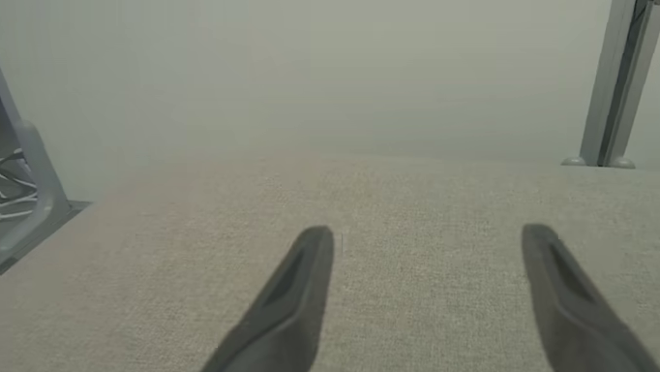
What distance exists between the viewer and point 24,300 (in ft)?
1.117

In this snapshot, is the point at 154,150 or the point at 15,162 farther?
the point at 15,162

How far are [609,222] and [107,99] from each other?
859mm

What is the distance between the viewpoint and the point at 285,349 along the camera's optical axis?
79mm

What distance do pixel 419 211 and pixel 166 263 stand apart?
0.593 feet

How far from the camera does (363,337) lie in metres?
0.258

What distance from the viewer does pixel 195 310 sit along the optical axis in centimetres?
29.9

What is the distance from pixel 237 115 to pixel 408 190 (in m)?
0.520

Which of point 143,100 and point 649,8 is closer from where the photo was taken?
point 649,8

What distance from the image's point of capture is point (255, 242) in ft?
1.163

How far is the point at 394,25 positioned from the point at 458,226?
43.8 cm

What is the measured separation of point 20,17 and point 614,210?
3.146 feet

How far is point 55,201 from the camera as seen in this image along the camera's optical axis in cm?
108.6

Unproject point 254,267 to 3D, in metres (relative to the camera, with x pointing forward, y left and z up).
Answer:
(0.326, 0.048, -0.053)

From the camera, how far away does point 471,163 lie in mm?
440

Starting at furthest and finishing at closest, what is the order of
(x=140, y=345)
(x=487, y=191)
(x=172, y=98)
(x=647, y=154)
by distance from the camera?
(x=172, y=98) > (x=647, y=154) > (x=487, y=191) > (x=140, y=345)

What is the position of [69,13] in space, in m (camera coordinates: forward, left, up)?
(0.858, 0.408, 0.276)

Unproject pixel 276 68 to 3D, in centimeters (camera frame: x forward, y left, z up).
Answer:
(78.8, 7.9, 18.7)

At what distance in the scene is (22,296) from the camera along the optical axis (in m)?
0.345

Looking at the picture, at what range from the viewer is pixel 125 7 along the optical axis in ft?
2.686

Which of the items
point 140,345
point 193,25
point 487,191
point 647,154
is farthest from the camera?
point 193,25

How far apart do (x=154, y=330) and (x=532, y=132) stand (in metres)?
0.602

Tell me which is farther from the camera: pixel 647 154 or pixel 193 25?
pixel 193 25
